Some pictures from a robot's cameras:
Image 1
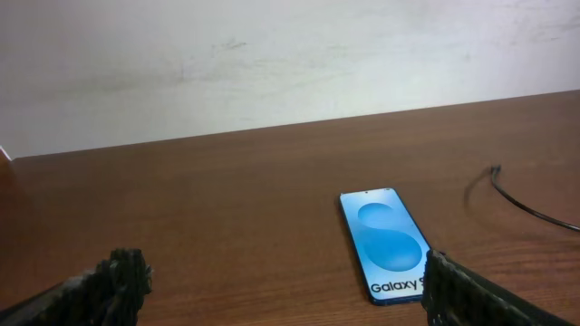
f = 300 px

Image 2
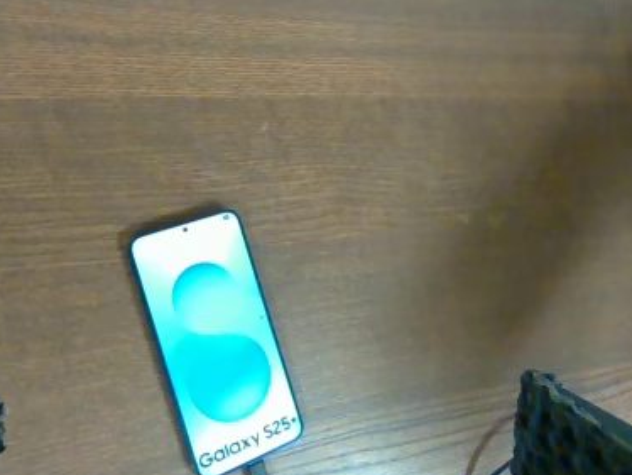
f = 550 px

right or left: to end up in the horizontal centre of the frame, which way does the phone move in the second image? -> right
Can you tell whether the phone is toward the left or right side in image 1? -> right
